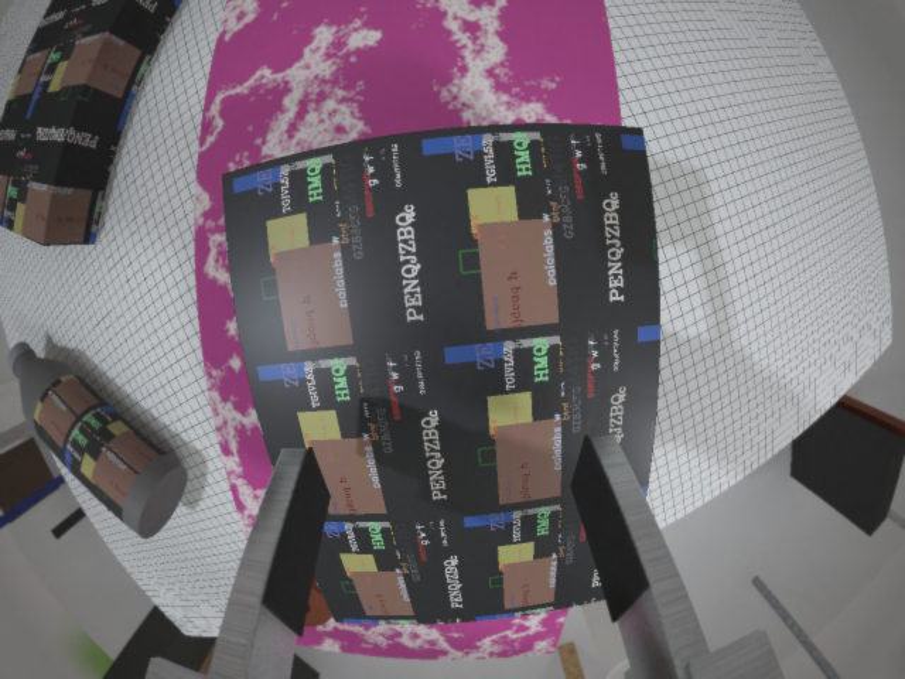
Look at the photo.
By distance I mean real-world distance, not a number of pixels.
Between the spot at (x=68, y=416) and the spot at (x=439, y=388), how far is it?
About 27.1 cm.
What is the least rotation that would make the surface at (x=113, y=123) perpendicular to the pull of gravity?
About 90°.
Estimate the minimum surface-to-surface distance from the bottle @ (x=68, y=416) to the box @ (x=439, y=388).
About 12.7 cm.
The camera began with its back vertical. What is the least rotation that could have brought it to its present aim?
About 79°.
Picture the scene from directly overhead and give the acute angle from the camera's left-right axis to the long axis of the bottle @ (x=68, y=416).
About 30°.
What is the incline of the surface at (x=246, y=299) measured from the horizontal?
About 0°.
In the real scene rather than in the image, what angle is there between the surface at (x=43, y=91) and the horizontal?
About 0°.
